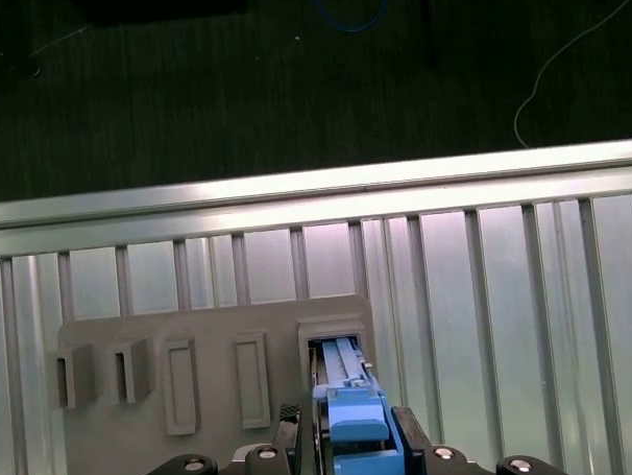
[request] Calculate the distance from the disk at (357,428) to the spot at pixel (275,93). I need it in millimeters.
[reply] Approx. 1062 millimeters
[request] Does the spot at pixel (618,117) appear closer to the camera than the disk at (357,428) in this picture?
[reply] No
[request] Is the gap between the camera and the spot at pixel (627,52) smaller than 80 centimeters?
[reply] No
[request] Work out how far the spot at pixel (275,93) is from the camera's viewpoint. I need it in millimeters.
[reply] Approx. 1086 millimeters
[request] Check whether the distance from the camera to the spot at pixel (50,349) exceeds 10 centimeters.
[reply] Yes
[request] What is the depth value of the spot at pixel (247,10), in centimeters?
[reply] Approx. 109.6 centimeters
